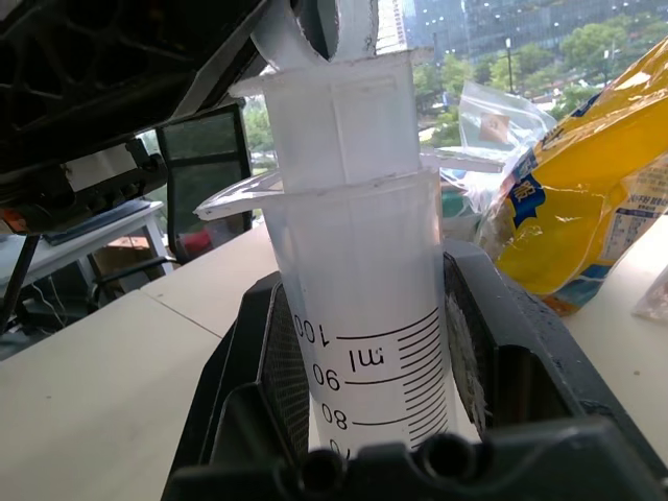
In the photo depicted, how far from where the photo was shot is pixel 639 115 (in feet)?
0.777

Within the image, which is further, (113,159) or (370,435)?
(113,159)

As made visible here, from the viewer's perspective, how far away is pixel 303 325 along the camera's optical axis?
0.274ft

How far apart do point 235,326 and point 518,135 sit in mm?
375

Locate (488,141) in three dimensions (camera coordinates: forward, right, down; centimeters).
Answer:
(37.9, 14.8, -9.9)

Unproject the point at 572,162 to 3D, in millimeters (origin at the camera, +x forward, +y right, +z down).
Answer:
(271, 162, -58)

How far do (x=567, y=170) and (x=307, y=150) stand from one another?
0.264m

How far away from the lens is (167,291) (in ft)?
1.793

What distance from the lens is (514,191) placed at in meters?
0.315

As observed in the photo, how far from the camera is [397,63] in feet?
0.219

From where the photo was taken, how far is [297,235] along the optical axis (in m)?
0.076

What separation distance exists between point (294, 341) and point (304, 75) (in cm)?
5.3

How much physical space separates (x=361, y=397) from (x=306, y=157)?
48 mm

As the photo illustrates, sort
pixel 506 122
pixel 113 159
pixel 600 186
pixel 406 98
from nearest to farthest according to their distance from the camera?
pixel 406 98 < pixel 113 159 < pixel 600 186 < pixel 506 122

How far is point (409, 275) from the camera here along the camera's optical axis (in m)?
0.076

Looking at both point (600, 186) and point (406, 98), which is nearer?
point (406, 98)

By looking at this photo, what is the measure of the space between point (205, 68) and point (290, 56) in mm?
15

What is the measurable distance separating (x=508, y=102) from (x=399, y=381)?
36.4 cm

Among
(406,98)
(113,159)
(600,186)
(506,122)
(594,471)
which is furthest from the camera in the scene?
(506,122)

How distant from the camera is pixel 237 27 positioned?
0.063 meters

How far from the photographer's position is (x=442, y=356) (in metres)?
0.085

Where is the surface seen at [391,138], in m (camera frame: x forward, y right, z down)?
(0.070, 0.011, -0.019)

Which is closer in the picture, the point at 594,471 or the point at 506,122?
the point at 594,471
